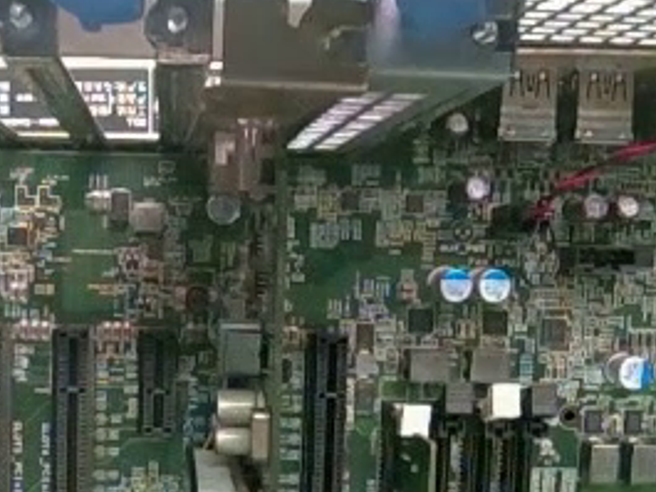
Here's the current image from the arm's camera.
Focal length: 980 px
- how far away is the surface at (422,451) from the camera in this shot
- 23.4 cm
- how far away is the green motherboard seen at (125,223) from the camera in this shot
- 23.5 cm
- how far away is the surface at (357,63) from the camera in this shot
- 13.2 cm
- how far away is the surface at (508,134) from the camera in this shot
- 23.4 cm
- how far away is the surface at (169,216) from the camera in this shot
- 23.7 cm
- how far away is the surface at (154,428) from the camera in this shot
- 23.3 cm
